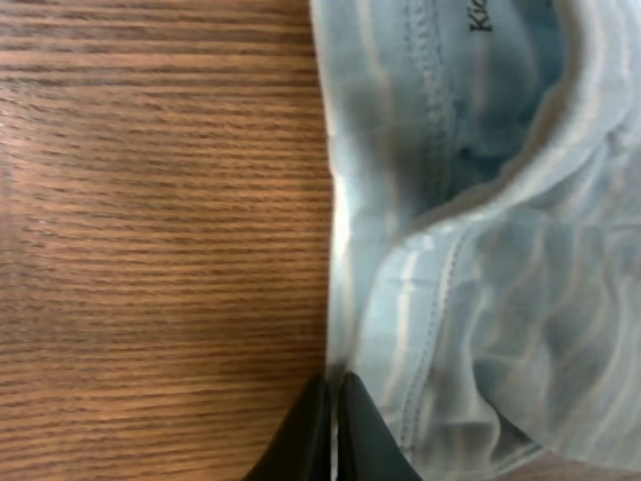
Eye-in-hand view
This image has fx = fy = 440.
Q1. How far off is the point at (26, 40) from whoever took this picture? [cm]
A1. 7.0 cm

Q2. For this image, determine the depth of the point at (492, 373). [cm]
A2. 10.6 cm

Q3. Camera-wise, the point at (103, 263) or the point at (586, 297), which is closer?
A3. The point at (103, 263)

